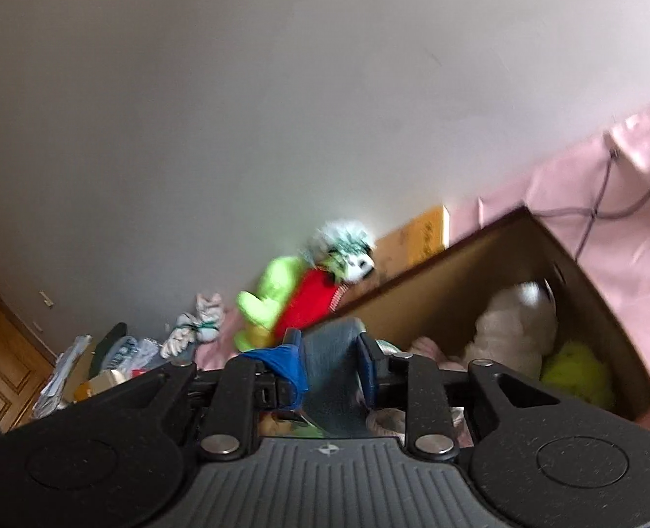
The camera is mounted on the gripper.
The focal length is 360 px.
Between the point at (x=258, y=232) and the point at (x=20, y=272), the more distant from the lens is the point at (x=20, y=272).
The distance from the camera to the point at (x=241, y=244) is 711 mm.
The point at (x=203, y=181) lies at roughly 641 mm from the camera.
